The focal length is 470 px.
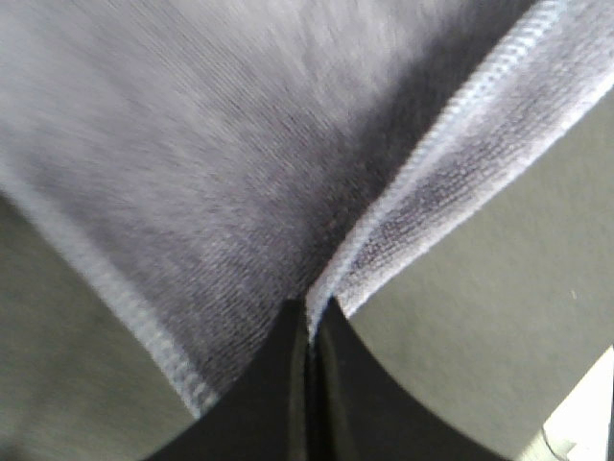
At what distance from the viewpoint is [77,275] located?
170mm

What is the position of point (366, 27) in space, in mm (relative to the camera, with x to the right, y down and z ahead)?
(19, -57, 149)

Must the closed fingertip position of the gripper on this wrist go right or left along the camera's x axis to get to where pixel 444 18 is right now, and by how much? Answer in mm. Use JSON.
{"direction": "right", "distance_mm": 44}

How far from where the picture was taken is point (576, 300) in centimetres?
22.8

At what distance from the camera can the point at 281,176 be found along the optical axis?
0.156 metres

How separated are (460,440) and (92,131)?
130 mm

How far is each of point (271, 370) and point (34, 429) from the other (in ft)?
0.540

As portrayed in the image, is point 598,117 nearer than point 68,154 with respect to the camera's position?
No

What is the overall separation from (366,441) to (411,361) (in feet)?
0.557

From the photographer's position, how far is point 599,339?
24.3cm

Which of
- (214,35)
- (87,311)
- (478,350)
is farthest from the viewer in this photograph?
(478,350)

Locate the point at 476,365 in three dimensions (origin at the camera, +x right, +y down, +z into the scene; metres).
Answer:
(0.083, 0.076, 0.232)

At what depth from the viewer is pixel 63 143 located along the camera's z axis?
5.67 inches

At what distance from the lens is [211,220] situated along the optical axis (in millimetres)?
155

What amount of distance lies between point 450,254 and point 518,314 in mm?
54

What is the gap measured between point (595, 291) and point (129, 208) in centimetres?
21.3

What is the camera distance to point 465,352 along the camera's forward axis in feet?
0.745

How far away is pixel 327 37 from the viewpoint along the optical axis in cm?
14.8

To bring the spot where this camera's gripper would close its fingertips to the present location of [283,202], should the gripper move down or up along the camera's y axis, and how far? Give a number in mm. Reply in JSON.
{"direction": "up", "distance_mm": 34}

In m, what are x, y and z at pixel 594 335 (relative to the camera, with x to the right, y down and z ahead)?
(0.146, 0.064, 0.241)

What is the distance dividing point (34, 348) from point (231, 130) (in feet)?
0.372

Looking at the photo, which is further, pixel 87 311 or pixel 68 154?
pixel 87 311

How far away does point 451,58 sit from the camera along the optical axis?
0.154m

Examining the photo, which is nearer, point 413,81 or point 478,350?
point 413,81

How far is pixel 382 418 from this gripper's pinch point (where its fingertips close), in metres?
0.053

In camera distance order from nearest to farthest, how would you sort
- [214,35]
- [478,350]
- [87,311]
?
[214,35]
[87,311]
[478,350]

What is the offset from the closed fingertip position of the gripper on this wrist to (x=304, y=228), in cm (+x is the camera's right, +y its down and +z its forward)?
(0.0, -2.6, 3.7)
